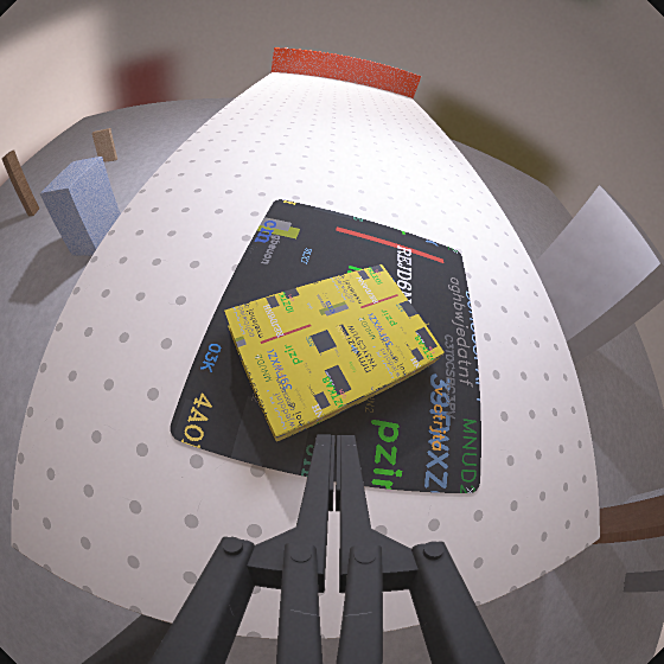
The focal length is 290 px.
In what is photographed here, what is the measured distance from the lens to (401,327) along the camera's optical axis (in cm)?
30.1

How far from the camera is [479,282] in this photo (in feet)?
1.382

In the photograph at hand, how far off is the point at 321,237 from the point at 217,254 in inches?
5.85

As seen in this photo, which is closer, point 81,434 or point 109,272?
point 81,434

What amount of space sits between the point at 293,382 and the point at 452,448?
186 millimetres

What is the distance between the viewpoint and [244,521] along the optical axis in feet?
0.673

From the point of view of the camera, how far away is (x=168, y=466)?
21.4 centimetres

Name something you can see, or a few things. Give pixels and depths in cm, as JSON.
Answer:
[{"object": "book", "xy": [329, 346], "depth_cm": 27.3}]

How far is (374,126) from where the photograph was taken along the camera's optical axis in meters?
0.732

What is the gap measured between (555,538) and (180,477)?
46.0 cm

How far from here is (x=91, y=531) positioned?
15.5cm

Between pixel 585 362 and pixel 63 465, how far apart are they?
2798mm

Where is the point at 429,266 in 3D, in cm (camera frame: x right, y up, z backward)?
(14.9, 10.1, -41.0)

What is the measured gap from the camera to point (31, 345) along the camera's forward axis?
0.953 metres

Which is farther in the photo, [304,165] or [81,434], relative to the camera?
[304,165]

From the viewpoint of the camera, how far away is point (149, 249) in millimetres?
332

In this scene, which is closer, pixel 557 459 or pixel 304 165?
pixel 557 459

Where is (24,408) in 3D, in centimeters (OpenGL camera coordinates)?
(-156.3, -38.9, -79.5)
